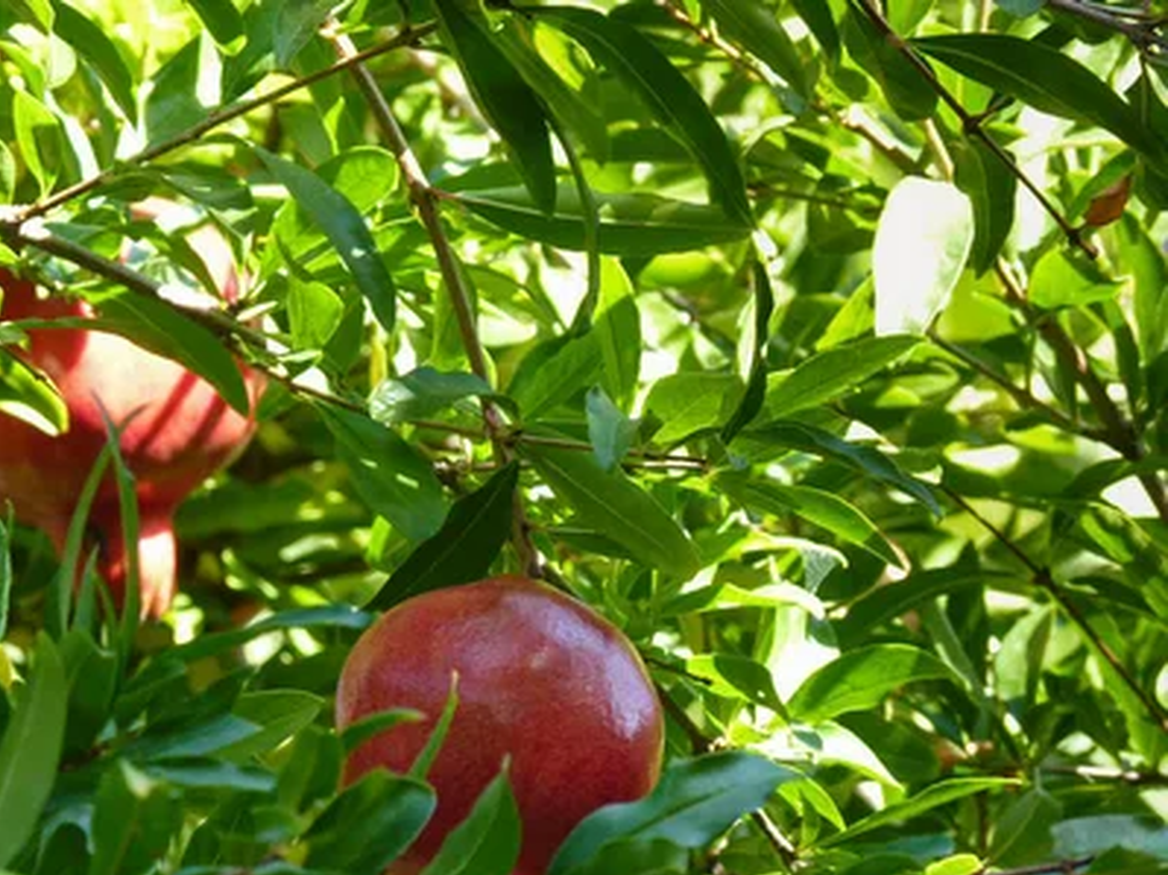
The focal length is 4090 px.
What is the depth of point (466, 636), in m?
0.980
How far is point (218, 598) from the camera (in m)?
1.500
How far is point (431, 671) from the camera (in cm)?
97.8
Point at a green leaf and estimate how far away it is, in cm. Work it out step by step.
Location: (613, 226)
Edges: (455, 200), (745, 235)
Apparent size = √((745 - 455)² + (235 - 200)²) = 292 px
True size ≈ 7.7 cm
Distance from the camera = focal length × true size / apparent size = 4090 × 7.7 / 292 = 107.9 cm
